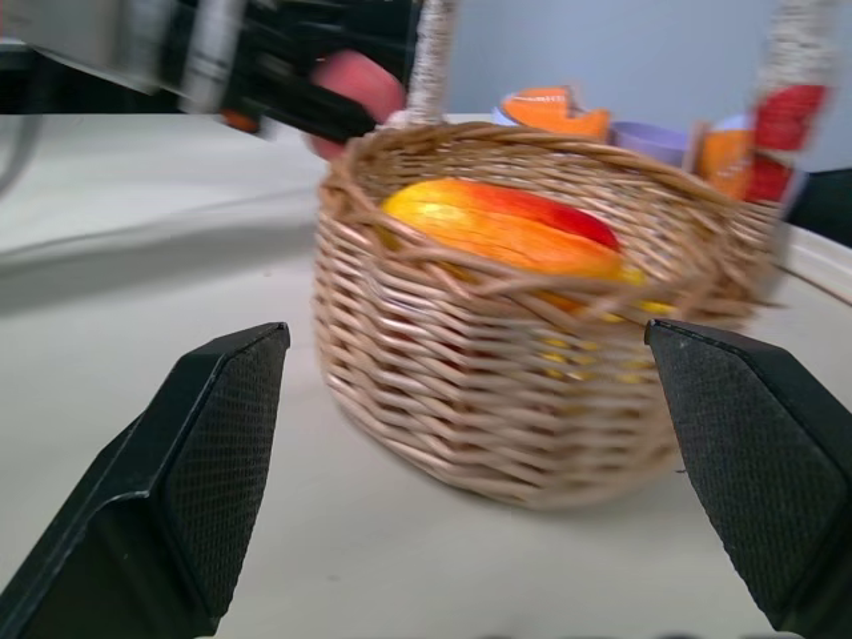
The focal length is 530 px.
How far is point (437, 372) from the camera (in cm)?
18.5
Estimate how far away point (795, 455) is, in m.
0.063
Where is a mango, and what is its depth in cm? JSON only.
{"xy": [499, 224], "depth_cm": 21.7}
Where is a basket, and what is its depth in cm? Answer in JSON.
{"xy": [531, 360], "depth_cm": 16.9}
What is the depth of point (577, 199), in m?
0.325
